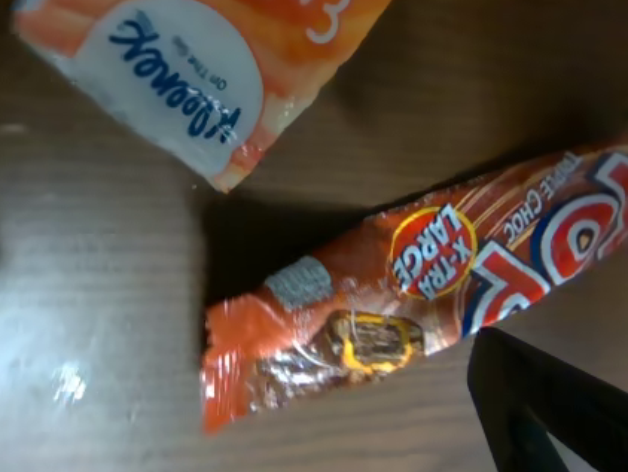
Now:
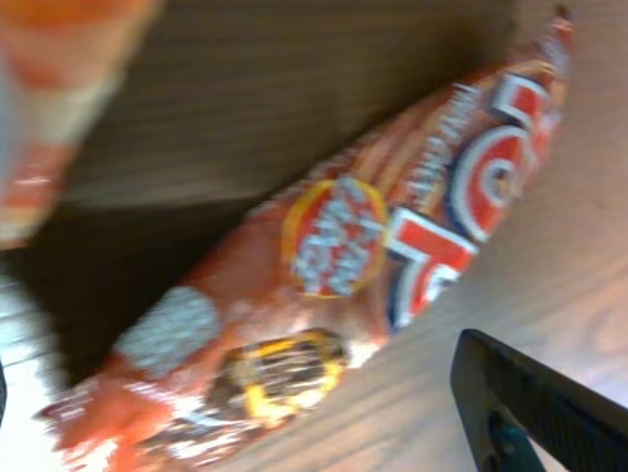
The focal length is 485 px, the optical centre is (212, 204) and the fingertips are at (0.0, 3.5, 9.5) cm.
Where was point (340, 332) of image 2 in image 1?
[420, 324]
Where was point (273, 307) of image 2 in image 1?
[373, 289]
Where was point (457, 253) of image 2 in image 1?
[534, 288]
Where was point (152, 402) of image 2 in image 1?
[279, 327]
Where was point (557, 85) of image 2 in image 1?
out of view
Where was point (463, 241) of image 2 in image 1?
[542, 280]
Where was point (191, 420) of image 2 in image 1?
[300, 352]
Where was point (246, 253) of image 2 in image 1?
[360, 246]
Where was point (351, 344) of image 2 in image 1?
[428, 336]
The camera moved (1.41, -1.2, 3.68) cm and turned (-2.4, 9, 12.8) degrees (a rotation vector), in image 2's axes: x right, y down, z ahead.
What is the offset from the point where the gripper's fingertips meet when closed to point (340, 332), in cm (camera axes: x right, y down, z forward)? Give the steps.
In image 1: (420, 324)
Lens distortion: small
With the camera's turn undone = (420, 324) rotated by (2.4, -9, -12.8) degrees = (352, 259)
Disparity in y = 259 - 332 = -73 px
Pixels from centre = 259 - 204 = 55 px
Depth = (focal length × move down - pixels from centre × move ahead) / disparity = (485 × (-1.2) - 55 × 3.68) / (-73) = (-582 - 202.4) / (-73) = -784.4 / (-73) = 10.7 cm
Right of the camera = (x - centre x) × depth / focal length = (340 - 212) × 10.7 / 485 = 2.8 cm
Down from the camera = (y - centre y) × depth / focal length = (332 - 204) × 10.7 / 485 = 2.8 cm
Offset = (right, down, depth) - fingertips = (2.8, 2.8, 10.7) - (0.0, 3.5, 9.5) = (2.8, -0.7, 1.2) cm
Between the fingers? maybe
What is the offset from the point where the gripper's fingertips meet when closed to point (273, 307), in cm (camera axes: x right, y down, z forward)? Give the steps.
In image 1: (373, 289)
Lens distortion: small
With the camera's turn undone = (373, 289) rotated by (2.4, -9, -12.8) degrees = (304, 238)
Disparity in y = 238 - 307 = -69 px
Pixels from centre = 238 - 204 = 34 px
Depth = (focal length × move down - pixels from centre × move ahead) / disparity = (485 × (-1.2) - 34 × 3.68) / (-69) = (-582 - 125.12) / (-69) = -707.12 / (-69) = 10.2 cm
Right of the camera = (x - centre x) × depth / focal length = (273 - 212) × 10.2 / 485 = 1.3 cm
Down from the camera = (y - centre y) × depth / focal length = (307 - 204) × 10.2 / 485 = 2.2 cm
Offset = (right, down, depth) - fingertips = (1.3, 2.2, 10.2) - (0.0, 3.5, 9.5) = (1.3, -1.3, 0.7) cm
Between the fingers? maybe
